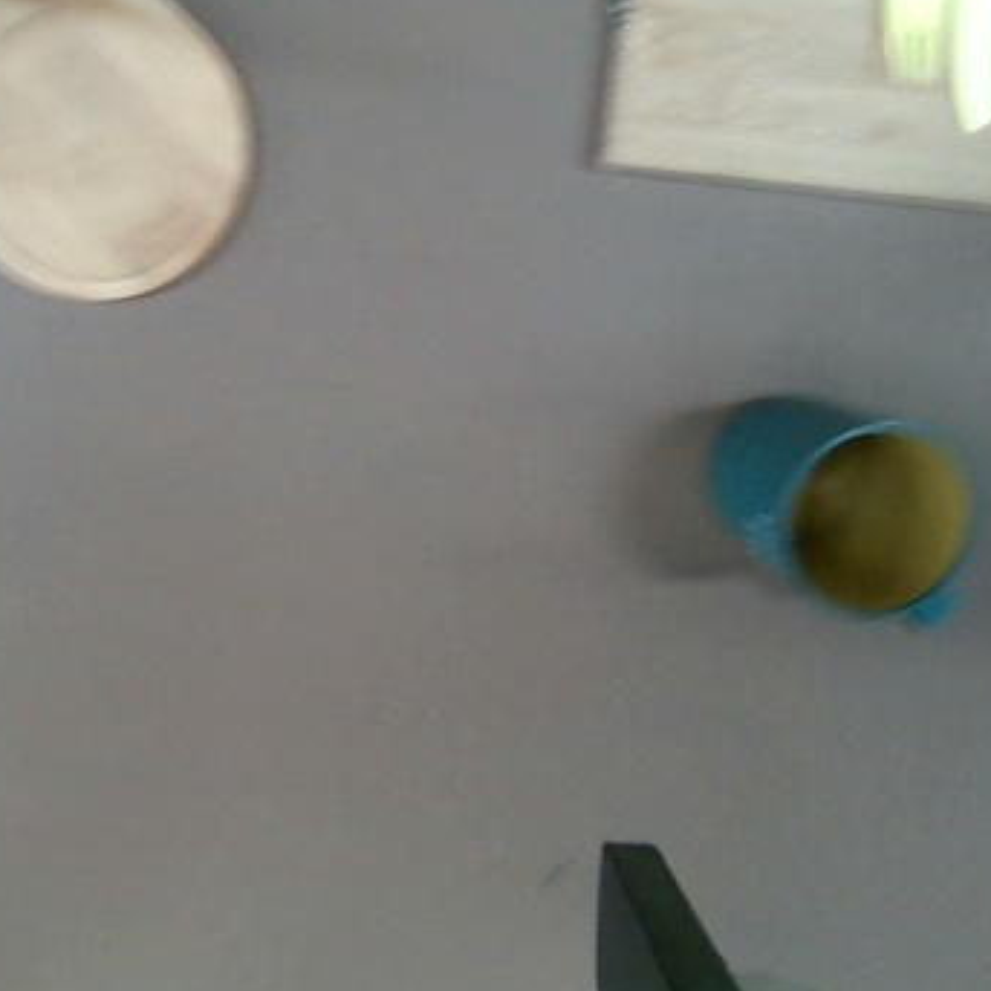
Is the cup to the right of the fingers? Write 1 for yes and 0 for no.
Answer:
1
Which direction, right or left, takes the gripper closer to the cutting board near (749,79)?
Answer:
right
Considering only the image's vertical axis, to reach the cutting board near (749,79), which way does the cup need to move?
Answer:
up
